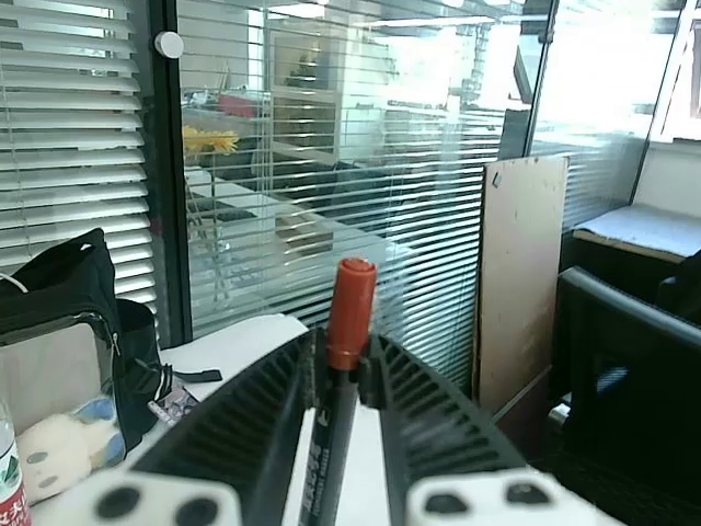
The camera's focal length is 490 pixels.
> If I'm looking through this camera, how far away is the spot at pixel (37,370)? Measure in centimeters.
43.4 cm
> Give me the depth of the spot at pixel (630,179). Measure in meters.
1.801 m
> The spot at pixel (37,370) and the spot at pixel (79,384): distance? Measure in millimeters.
41 mm
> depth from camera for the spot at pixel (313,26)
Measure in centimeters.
78.6 cm
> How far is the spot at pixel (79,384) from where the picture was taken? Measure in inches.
18.3 in
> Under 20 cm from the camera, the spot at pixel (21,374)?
no
